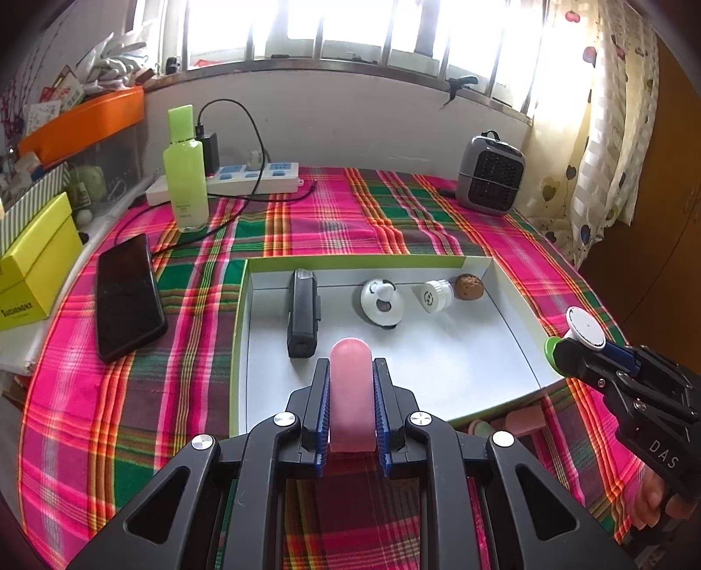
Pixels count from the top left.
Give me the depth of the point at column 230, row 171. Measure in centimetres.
That's 36.6 centimetres.

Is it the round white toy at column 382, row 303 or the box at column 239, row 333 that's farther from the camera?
I'd go with the round white toy.

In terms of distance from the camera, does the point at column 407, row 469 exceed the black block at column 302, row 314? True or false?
False

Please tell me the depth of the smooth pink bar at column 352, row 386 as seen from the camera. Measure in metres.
The smooth pink bar at column 352, row 386 sits about 0.102 metres away.

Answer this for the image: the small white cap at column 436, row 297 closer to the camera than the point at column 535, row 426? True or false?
False

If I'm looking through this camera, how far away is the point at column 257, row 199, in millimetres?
I'd estimate 353 millimetres.

